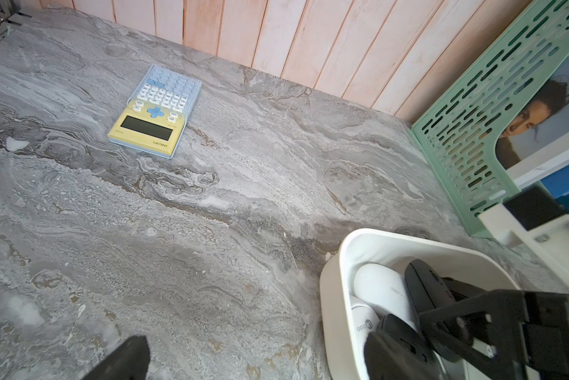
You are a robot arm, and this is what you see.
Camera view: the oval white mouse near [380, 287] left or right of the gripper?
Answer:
right
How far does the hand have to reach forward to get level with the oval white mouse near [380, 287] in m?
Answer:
0.135 m
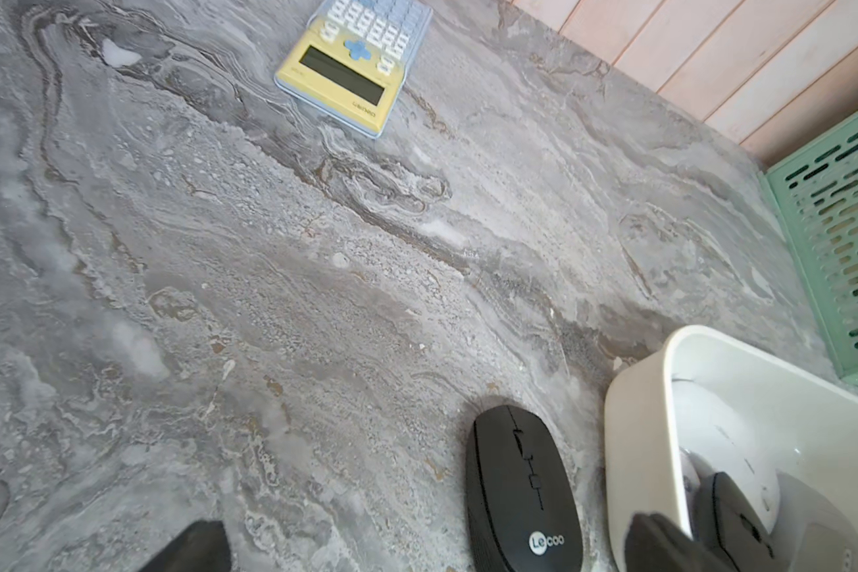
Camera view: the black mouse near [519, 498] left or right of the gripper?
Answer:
right
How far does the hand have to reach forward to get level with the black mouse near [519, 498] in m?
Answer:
0.091 m
